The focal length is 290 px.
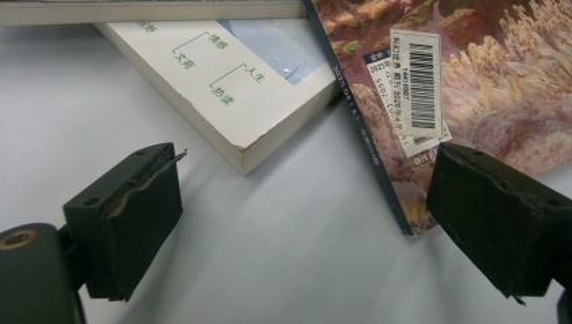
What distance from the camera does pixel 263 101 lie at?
9.8 centimetres

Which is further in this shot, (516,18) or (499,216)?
(516,18)

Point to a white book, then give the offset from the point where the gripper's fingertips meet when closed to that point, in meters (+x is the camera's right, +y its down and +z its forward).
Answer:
(223, 81), offset (-0.032, -0.034, -0.012)

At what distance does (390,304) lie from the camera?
3.69 inches

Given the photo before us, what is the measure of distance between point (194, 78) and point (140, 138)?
3.2cm

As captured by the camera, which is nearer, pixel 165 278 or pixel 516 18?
pixel 165 278

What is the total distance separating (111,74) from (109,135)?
0.094 feet

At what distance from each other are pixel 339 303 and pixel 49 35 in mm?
157

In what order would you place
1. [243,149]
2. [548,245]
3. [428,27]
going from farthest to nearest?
[428,27] > [243,149] > [548,245]

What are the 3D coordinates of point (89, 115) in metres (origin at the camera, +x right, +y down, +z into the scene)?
(-0.074, -0.017, 0.110)

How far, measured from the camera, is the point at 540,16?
4.72 inches

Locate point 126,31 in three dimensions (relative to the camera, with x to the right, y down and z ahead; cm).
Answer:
(-5.8, -4.7, 10.5)

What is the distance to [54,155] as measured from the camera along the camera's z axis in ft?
0.338

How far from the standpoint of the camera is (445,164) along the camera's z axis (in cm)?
8.0

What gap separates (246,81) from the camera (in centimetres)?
10.1

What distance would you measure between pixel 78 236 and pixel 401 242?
9.4cm

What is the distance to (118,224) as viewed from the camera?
61 mm

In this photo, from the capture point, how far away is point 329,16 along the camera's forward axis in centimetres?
10.5
